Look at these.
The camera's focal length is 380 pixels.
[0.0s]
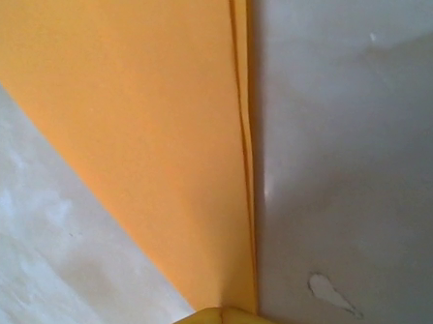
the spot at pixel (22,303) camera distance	14.9 cm
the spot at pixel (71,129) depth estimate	9.8 cm
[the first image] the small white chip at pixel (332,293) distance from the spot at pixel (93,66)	7.0 cm
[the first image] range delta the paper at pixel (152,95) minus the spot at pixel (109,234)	-2.4 cm
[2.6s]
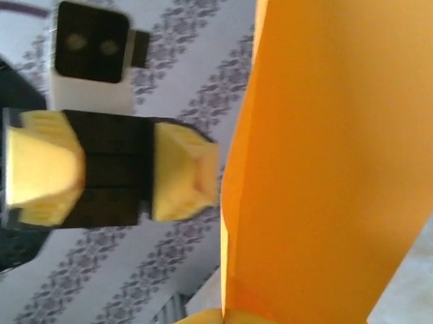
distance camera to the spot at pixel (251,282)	10.0 cm
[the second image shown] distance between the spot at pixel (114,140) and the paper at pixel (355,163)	16.7 cm
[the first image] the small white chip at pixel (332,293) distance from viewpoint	7.3 cm
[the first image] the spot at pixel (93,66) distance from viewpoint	8.6 cm
